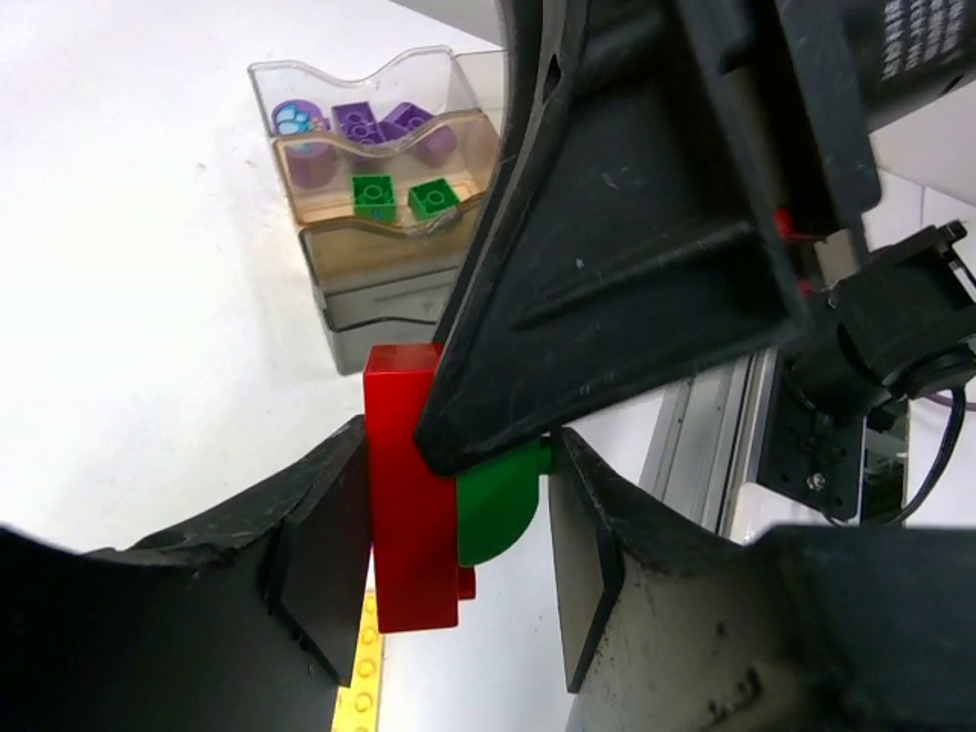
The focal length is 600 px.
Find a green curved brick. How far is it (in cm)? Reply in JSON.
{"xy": [496, 491], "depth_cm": 13.6}
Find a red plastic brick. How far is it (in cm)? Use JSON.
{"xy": [415, 504], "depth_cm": 13.5}
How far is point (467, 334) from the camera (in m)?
0.120
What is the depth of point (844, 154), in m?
0.106
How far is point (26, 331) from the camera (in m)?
0.381
